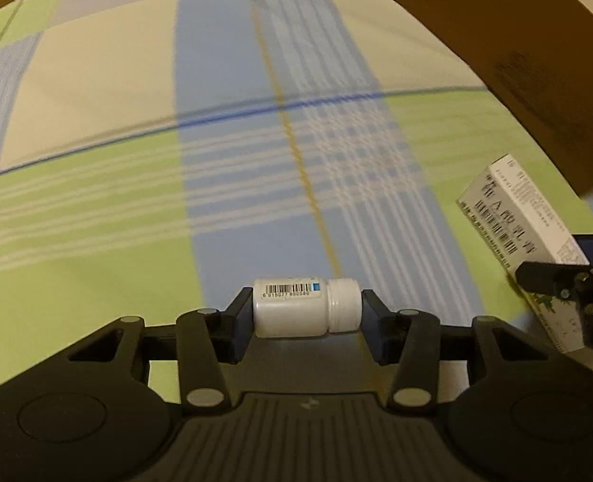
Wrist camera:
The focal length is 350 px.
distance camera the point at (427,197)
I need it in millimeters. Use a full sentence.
Relative to the camera, the point at (427,197) sits at a depth of 203 mm.

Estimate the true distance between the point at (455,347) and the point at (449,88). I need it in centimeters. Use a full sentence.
Measured point to point, the point at (455,347) and the point at (449,88) are 22.2 cm apart.

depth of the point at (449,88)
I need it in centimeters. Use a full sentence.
Along the camera's viewing axis, the point at (449,88) is 24.0 cm out.

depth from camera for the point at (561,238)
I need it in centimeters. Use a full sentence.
The camera sees the point at (561,238) at a depth of 15.5 cm.

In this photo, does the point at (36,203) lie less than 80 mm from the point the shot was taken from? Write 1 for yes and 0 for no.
0

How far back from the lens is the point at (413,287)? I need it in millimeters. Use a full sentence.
The point at (413,287) sits 181 mm from the camera.

